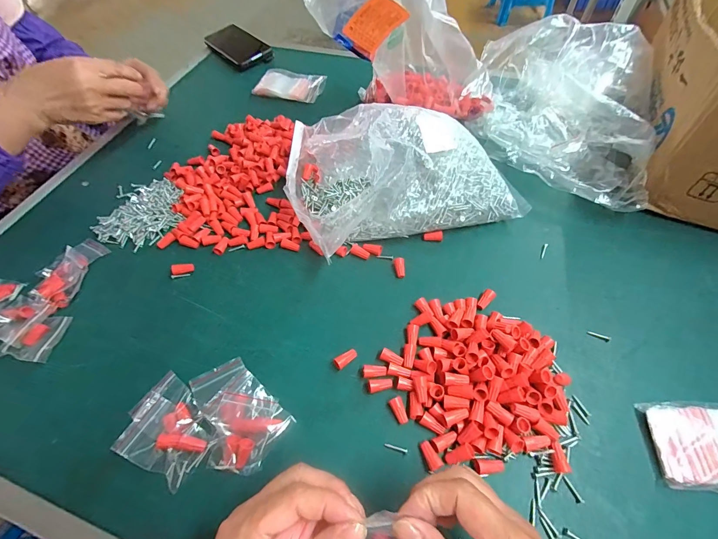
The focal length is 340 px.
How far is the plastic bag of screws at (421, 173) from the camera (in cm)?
42.0
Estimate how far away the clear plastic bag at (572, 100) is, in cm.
48.2
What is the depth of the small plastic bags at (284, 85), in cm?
60.3
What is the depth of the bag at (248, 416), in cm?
30.5
